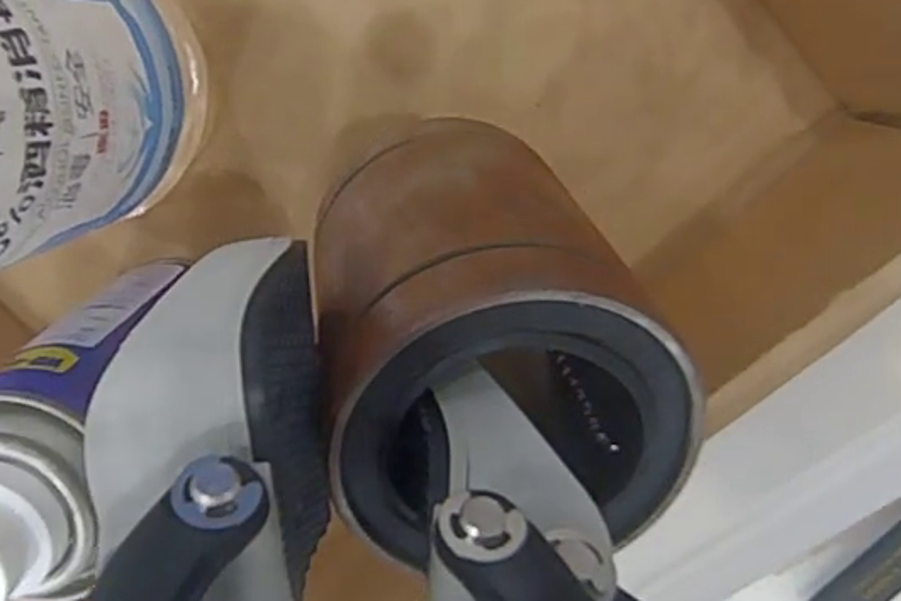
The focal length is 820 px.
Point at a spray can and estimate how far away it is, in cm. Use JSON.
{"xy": [12, 481], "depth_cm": 13.2}
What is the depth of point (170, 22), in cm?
18.4
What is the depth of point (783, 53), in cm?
19.3
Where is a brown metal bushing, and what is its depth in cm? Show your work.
Location: (491, 303)
Opposite edges: (320, 357), (657, 316)
Size in pixels = sqrt((657 - 320)**2 + (357 - 316)**2) = 339 px
True size ~ 4.9 cm
Depth = focal length * true size / size in pixels = 820 * 4.9 / 339 = 11.9 cm
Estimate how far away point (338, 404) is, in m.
0.119
